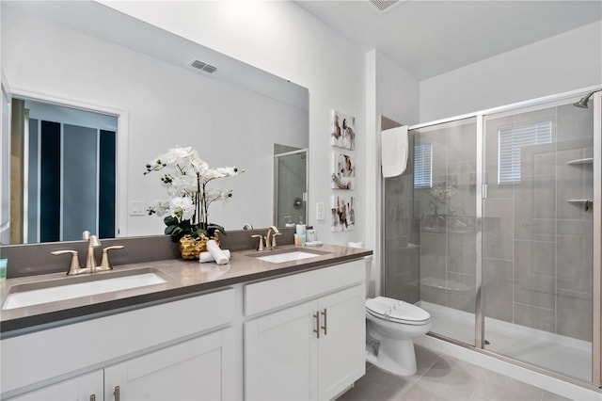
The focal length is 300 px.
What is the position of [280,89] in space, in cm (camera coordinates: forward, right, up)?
(200, -14, 75)

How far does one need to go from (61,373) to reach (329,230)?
5.82 ft

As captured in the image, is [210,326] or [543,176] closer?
[210,326]

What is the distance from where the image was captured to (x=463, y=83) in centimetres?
306

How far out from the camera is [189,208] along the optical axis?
1420mm

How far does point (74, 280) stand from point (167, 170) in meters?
0.60

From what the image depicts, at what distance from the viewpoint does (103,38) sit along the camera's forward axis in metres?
1.30

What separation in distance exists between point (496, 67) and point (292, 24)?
2.09 metres

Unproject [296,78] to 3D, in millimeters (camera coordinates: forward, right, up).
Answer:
(2096, -30, 861)

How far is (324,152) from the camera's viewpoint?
2.28 metres

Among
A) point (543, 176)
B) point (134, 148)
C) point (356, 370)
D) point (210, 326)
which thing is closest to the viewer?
point (210, 326)

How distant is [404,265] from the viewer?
2.88m

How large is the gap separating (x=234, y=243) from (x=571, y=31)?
3170 millimetres

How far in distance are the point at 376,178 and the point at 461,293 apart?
4.03ft

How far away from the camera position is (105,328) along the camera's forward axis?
2.71 ft

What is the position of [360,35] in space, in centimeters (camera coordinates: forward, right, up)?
(249, 50, 138)

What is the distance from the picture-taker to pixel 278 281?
1280 mm

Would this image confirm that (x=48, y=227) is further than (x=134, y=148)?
No

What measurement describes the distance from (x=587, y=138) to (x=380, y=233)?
1.57m

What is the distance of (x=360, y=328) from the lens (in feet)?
5.63

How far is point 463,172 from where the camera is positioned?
251 cm

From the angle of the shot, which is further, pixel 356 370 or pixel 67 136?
pixel 356 370

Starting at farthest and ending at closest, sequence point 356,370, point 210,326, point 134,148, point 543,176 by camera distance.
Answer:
point 543,176 > point 356,370 > point 134,148 > point 210,326
